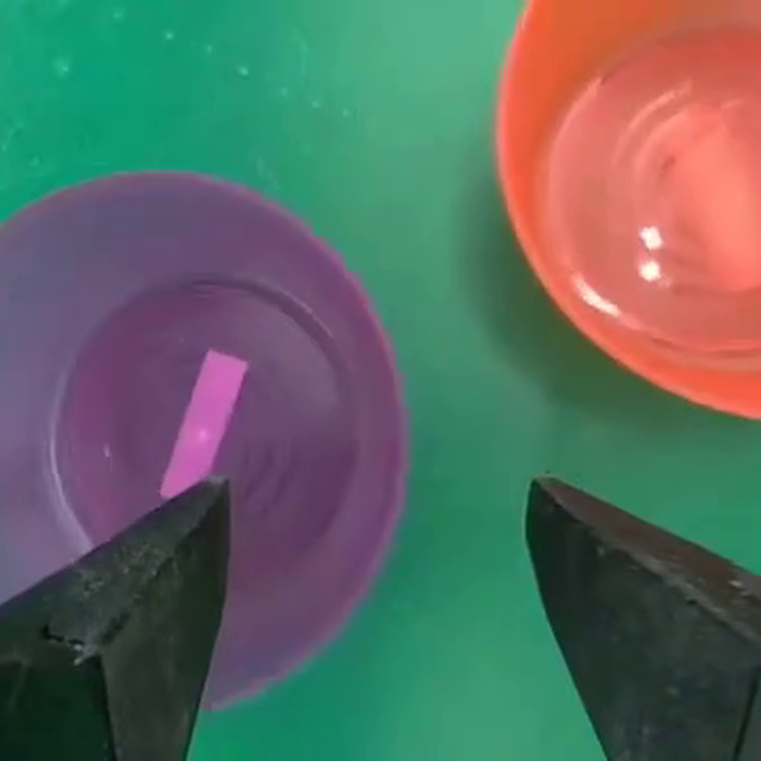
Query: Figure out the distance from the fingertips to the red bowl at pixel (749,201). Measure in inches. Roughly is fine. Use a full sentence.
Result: Measured at the fingertips, my distance to the red bowl at pixel (749,201) is 5 inches.
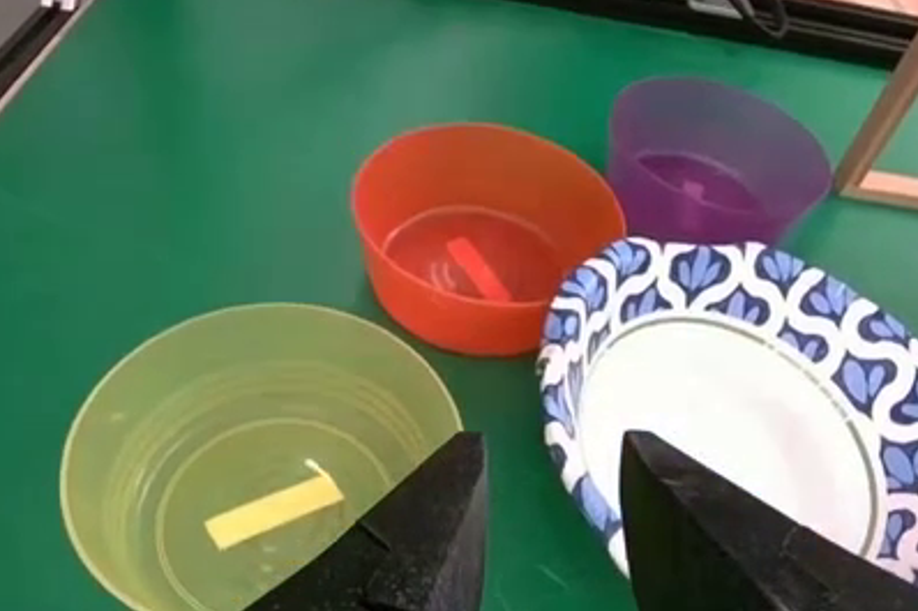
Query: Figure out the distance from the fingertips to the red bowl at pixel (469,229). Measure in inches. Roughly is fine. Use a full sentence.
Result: Measured at the fingertips, my distance to the red bowl at pixel (469,229) is 11 inches.
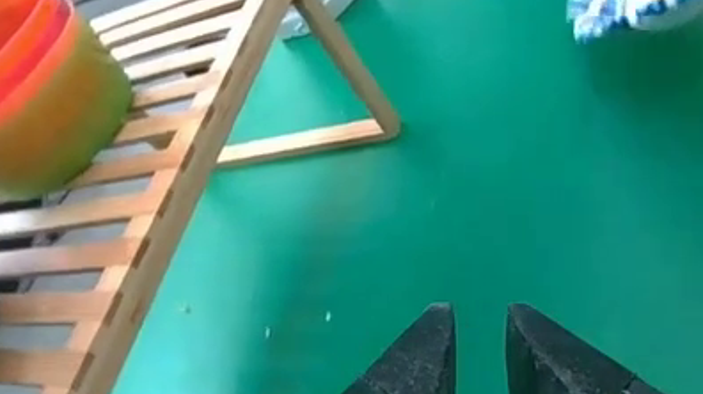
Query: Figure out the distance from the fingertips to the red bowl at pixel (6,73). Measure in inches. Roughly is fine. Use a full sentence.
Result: Measured at the fingertips, my distance to the red bowl is 11 inches.
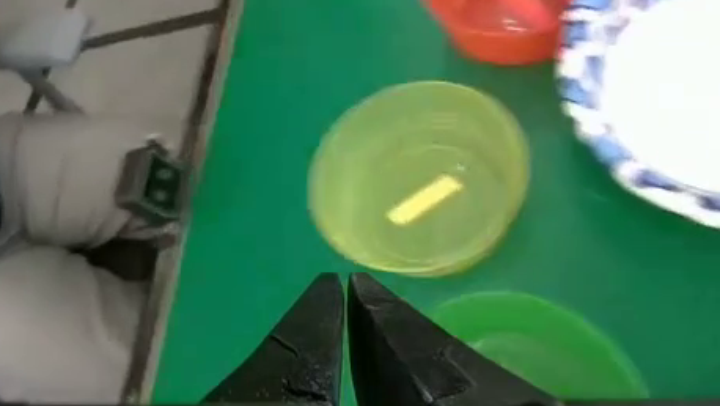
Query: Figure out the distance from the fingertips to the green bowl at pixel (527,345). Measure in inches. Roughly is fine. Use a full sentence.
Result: Measured at the fingertips, my distance to the green bowl at pixel (527,345) is 8 inches.
